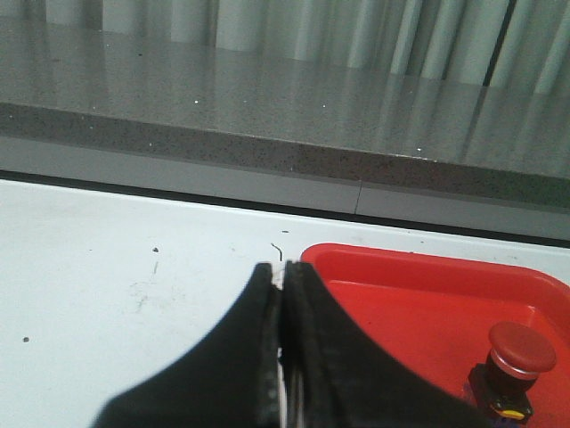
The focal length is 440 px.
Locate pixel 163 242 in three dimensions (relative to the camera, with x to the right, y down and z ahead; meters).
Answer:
(-0.128, 0.050, 0.458)

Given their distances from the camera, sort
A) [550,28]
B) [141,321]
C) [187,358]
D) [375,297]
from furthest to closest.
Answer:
[550,28]
[375,297]
[141,321]
[187,358]

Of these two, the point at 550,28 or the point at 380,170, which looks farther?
the point at 550,28

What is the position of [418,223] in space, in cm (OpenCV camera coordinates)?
(17.1, 3.8, 56.5)

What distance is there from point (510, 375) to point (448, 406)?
0.779ft

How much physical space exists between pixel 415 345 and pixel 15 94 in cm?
52.5

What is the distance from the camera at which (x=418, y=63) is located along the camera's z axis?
1139 mm

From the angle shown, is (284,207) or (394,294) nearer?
(394,294)

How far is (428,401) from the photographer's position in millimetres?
62

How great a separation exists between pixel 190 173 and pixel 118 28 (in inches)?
29.28

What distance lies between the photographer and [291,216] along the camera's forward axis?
547mm

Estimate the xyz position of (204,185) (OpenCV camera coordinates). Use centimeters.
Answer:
(-10.1, -1.1, 54.4)

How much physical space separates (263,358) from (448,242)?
508 mm

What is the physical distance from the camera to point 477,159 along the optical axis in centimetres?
54.4

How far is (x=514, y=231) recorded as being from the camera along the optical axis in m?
0.565

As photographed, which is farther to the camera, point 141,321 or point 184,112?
point 184,112

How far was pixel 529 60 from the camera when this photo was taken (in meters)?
1.118

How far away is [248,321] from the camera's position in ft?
0.287

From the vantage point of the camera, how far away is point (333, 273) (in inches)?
16.91

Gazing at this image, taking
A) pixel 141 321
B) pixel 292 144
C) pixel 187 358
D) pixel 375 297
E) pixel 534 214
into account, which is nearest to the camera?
pixel 187 358

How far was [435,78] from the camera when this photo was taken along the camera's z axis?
1135mm

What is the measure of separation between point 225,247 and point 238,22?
78.4 centimetres

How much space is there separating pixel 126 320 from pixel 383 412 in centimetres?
33.1
